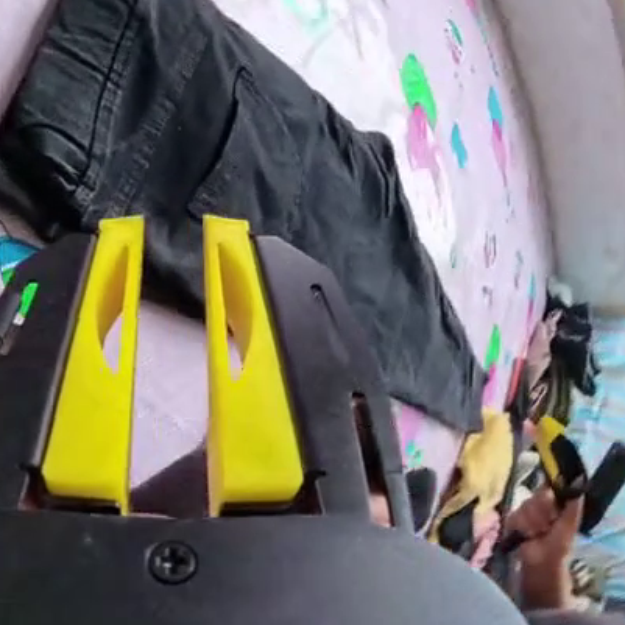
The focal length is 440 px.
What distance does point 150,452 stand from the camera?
0.980ft

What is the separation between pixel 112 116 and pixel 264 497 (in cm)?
25.3

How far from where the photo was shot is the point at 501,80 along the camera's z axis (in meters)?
1.11

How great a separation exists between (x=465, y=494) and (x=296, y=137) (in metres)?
0.84

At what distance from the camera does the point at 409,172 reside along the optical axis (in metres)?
0.60

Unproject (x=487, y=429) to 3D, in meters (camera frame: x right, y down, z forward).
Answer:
(0.402, 0.265, 0.977)

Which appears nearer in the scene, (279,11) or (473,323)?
(279,11)

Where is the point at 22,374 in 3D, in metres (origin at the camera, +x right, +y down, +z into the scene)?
(-0.051, 0.013, 0.068)

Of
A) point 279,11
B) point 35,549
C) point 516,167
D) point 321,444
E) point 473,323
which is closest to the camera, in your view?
point 35,549

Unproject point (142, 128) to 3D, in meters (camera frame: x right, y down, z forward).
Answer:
(-0.107, -0.120, 0.252)

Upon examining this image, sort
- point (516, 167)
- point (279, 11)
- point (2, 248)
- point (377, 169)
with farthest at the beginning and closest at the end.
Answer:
1. point (516, 167)
2. point (377, 169)
3. point (279, 11)
4. point (2, 248)

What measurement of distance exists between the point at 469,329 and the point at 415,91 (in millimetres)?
446

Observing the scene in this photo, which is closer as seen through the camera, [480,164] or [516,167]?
[480,164]

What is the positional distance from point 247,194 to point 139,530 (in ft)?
0.99

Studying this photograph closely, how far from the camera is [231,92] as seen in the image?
31.1cm

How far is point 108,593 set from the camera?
45 millimetres

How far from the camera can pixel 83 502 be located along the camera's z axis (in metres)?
0.06

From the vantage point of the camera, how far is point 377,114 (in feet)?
1.74

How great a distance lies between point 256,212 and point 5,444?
0.977 feet

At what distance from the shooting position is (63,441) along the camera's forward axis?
63 millimetres

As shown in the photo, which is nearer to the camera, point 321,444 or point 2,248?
point 321,444

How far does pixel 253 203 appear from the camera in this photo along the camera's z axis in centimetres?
33.4

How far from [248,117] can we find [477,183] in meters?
0.68
